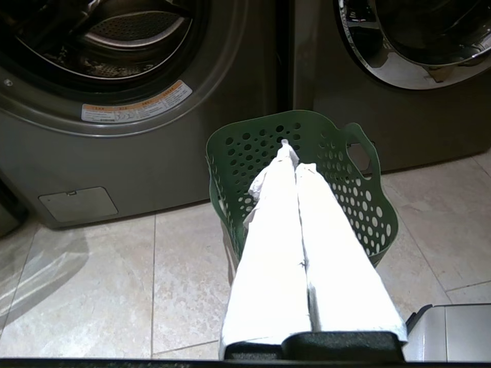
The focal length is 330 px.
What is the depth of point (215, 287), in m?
0.793
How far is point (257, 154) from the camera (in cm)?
79.1
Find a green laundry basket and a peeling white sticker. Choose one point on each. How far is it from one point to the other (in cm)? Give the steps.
Green laundry basket: at (244, 144), depth ≈ 76.1 cm
Peeling white sticker: at (146, 109), depth ≈ 74.3 cm
Gap across the image ≈ 23.2 cm
Depth gap = 76.1 − 74.3 = 1.8 cm
Total distance = √(gap across the image² + depth gap²) = √(23.2² + 1.8²) = 23.3 cm
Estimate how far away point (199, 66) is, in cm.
71.3
